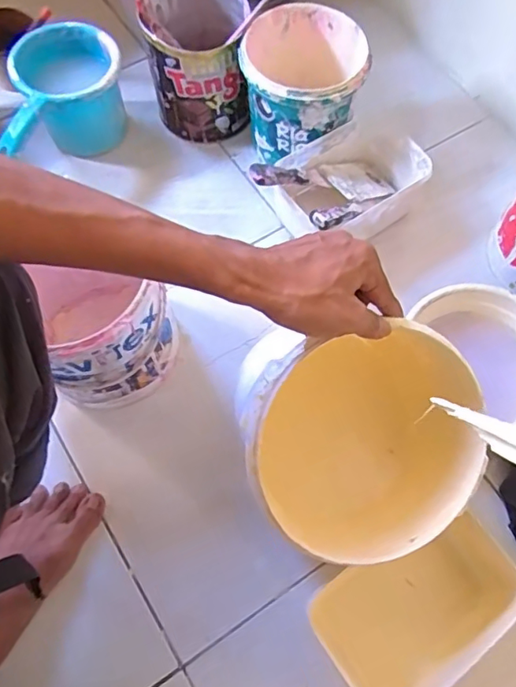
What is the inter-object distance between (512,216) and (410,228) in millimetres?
145

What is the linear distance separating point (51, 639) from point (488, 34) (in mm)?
1054

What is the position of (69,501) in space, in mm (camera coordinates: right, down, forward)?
(-212, 181, 618)

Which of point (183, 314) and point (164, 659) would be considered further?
point (183, 314)

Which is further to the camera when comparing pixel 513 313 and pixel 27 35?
pixel 27 35

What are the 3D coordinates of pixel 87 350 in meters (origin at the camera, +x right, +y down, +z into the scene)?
(-0.160, 0.007, 0.520)

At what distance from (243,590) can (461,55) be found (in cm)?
89.2

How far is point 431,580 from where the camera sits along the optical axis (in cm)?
58.6

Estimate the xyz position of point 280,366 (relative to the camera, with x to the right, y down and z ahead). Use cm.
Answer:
(2.0, 1.9, 42.6)

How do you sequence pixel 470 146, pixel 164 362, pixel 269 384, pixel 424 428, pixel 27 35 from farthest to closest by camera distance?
pixel 470 146
pixel 27 35
pixel 164 362
pixel 424 428
pixel 269 384

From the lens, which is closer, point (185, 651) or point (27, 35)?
point (185, 651)

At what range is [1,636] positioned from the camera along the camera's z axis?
20.80 inches

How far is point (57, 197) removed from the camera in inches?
12.96

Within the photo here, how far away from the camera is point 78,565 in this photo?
23.88 inches

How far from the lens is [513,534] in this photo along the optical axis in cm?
62.1

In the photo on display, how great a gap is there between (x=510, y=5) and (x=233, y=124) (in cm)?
48.1

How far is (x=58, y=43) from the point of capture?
79.3 cm

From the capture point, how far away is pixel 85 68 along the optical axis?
81.7 centimetres

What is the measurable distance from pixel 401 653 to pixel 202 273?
449 millimetres

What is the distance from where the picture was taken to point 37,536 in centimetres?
58.9

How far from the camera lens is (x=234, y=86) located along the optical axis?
0.773m

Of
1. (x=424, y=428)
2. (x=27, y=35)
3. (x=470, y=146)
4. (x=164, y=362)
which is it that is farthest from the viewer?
(x=470, y=146)

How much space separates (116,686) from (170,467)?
23.2 cm
